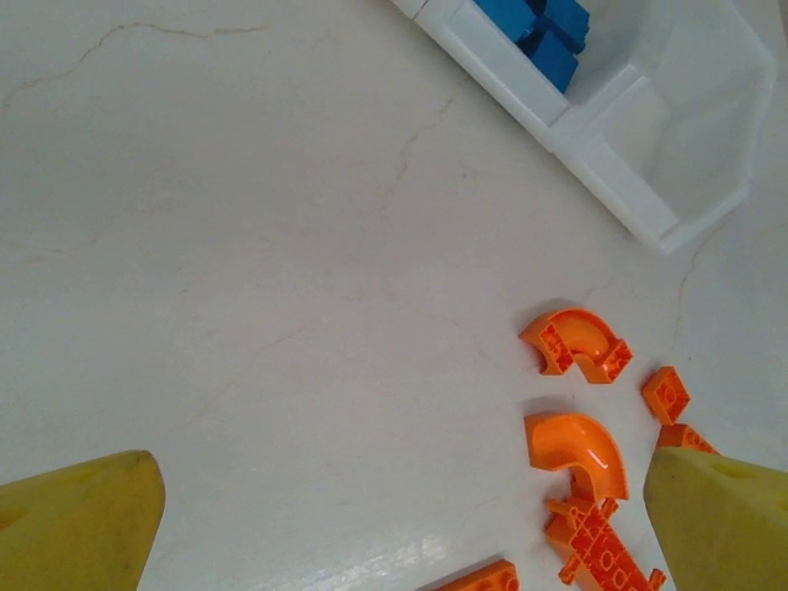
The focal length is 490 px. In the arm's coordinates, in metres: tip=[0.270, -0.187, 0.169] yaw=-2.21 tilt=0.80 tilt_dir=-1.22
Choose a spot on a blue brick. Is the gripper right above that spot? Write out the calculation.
Blue brick: at (512, 17)
Where the gripper would land: (241, 427)
Error right in the picture ≈ 0.145 m
Error up in the picture ≈ 0.244 m
Picture right, in the arm's axes = (cos(yaw), sin(yaw)) = (cos(-2.21), sin(-2.21)) = (-0.597, -0.803)
Picture up, in the arm's axes = (-sin(yaw), cos(yaw)) = (0.803, -0.597)
Move = error right × picture right + error up × picture up = 0.145 × (-0.597, -0.803) + 0.244 × (0.803, -0.597) = (0.109, -0.262) m
Goal = tip + move = (0.270, -0.187) + (0.109, -0.262) = (0.379, -0.449) m
Distance to move = √(0.109² + (-0.262)²) = 0.284 m
Lined up (within 0.02 m)? 0.284 ≥ 0.02, so no
